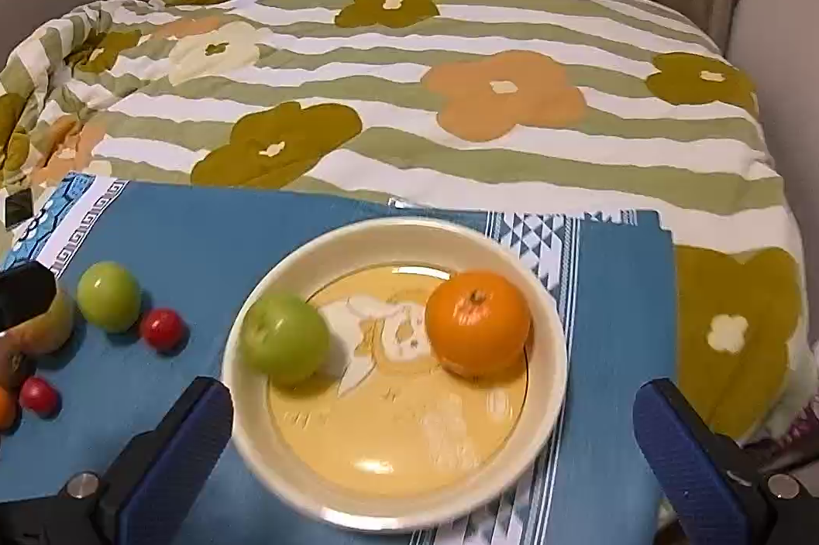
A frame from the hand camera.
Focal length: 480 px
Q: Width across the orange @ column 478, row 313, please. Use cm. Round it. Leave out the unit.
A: 6
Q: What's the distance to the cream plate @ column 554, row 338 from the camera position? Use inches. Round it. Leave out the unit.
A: 10
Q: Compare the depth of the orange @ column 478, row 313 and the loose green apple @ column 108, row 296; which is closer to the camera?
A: orange
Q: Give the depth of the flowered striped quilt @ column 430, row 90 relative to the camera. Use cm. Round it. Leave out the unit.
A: 80
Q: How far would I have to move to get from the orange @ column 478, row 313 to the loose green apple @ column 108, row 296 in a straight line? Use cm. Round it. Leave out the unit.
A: 26
